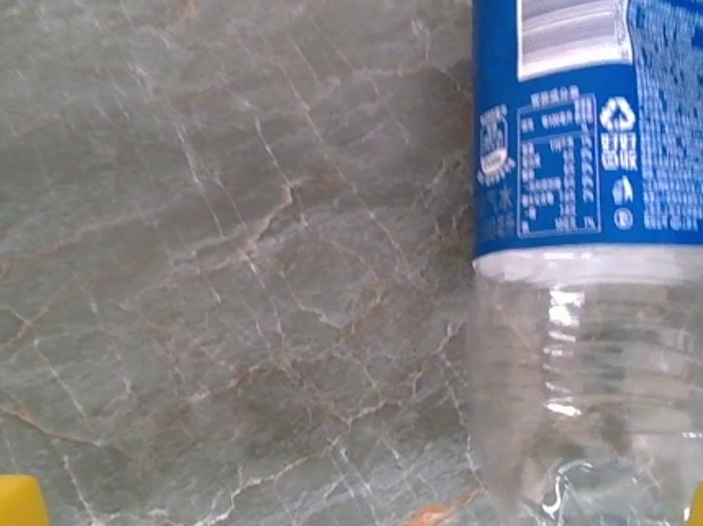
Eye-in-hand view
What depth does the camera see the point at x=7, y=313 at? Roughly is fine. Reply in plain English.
6 inches from the camera.

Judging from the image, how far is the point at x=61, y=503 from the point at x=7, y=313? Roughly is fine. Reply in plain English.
Looks like 2 inches.

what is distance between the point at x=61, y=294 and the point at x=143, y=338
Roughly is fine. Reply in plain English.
Estimated: 1 inch.

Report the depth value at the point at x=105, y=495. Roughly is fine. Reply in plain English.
6 inches from the camera.

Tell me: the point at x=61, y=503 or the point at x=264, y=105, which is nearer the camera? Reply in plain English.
The point at x=61, y=503, it seems.

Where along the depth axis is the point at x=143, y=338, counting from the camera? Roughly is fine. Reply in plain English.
That's 7 inches.

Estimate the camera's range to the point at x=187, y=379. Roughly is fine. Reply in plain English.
Around 7 inches.

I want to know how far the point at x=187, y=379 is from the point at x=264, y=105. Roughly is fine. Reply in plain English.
About 3 inches.

